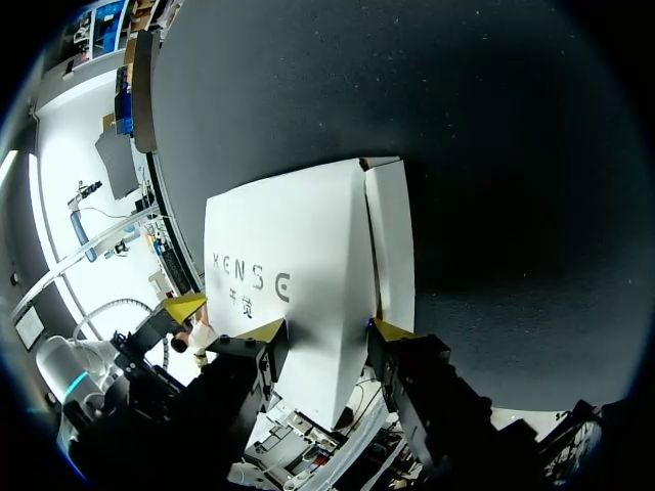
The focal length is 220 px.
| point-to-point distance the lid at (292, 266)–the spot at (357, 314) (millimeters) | 42 |
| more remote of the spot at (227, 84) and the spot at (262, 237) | spot at (227, 84) |
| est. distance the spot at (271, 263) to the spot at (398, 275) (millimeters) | 74 |
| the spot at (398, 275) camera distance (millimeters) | 110 |
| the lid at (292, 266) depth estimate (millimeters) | 114 |
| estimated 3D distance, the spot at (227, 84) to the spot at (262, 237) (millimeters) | 183 |
